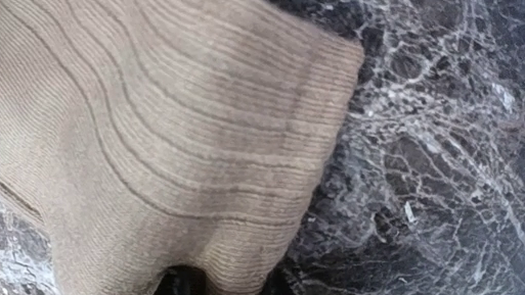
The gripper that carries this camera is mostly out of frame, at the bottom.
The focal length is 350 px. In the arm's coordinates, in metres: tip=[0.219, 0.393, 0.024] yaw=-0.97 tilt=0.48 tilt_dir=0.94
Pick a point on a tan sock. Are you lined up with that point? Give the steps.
Tan sock: pixel (151, 112)
Where the gripper would land: (224, 288)
Error right in the image ≈ -0.013 m
Error up in the image ≈ 0.041 m
Image right, in the arm's axes = (cos(yaw), sin(yaw)) = (cos(-0.97), sin(-0.97)) = (0.565, -0.825)
Image up, in the arm's axes = (-sin(yaw), cos(yaw)) = (0.825, 0.565)
Move = error right × image right + error up × image up = -0.013 × (0.565, -0.825) + 0.041 × (0.825, 0.565) = (0.026, 0.034) m
New position = tip + move = (0.219, 0.393) + (0.026, 0.034) = (0.245, 0.427) m
Distance to move = √(0.026² + 0.034²) = 0.043 m
Lined up (within 0.02 m)? 0.043 ≥ 0.02, so no
